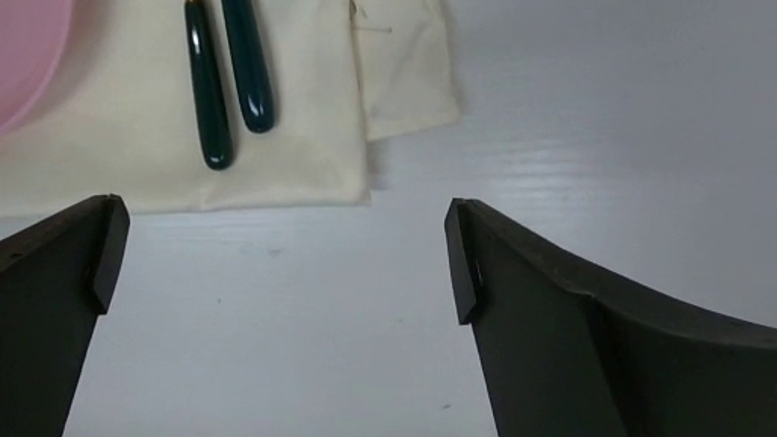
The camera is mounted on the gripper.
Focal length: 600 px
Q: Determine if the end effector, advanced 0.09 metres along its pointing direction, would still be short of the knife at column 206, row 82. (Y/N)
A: Y.
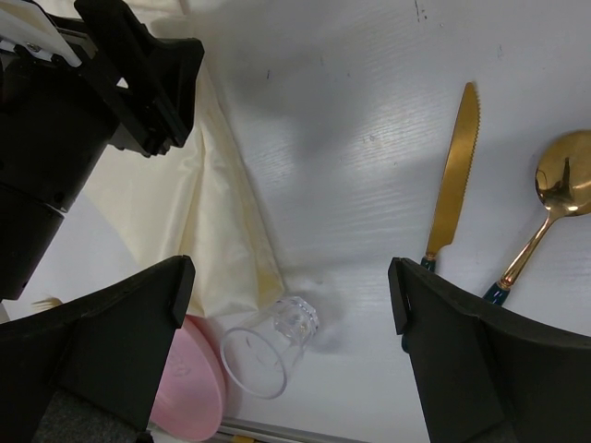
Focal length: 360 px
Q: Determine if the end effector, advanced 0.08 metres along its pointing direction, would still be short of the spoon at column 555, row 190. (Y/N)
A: N.
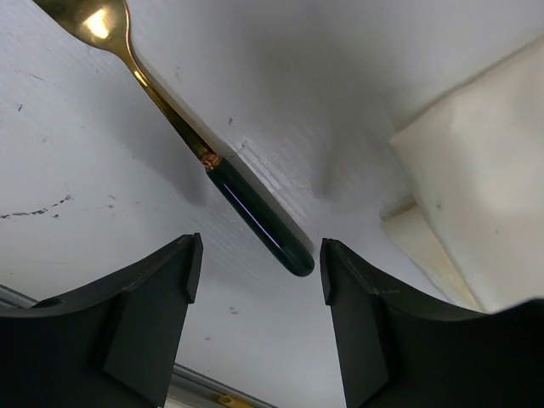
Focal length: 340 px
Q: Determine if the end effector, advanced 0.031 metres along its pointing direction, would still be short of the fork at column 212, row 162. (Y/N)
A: N.
